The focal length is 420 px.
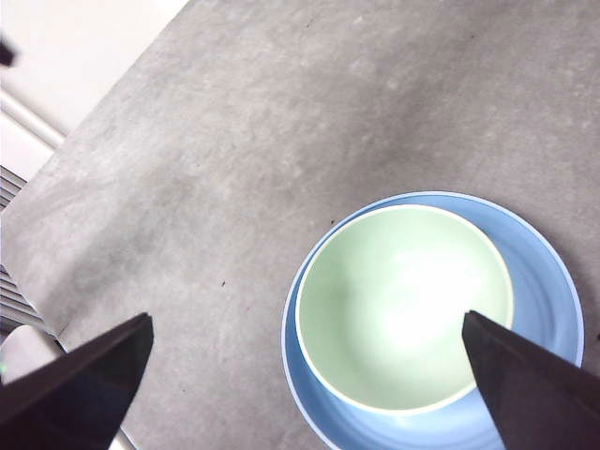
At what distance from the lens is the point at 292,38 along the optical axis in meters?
0.570

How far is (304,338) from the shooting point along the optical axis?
0.286 metres

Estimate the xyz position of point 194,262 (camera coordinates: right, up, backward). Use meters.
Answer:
(-0.117, -0.040, -0.439)

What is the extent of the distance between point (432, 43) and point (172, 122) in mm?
358

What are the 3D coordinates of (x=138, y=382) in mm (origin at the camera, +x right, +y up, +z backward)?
(-46, -43, -115)

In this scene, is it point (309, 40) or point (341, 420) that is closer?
point (341, 420)

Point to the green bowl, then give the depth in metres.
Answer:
[403,305], 0.321 metres

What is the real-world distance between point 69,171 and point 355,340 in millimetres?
551

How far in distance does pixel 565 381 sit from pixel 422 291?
9.56 inches

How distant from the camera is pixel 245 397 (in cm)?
34.0

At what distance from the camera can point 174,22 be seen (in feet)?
2.492

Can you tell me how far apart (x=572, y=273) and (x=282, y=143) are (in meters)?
0.304

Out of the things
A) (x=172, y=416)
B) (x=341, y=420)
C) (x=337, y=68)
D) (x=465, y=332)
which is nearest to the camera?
(x=465, y=332)

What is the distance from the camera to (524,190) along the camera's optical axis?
0.325 m

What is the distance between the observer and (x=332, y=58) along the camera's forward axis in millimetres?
510

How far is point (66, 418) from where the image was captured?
0.086m

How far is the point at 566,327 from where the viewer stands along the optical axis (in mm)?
259

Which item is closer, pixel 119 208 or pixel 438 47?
pixel 438 47
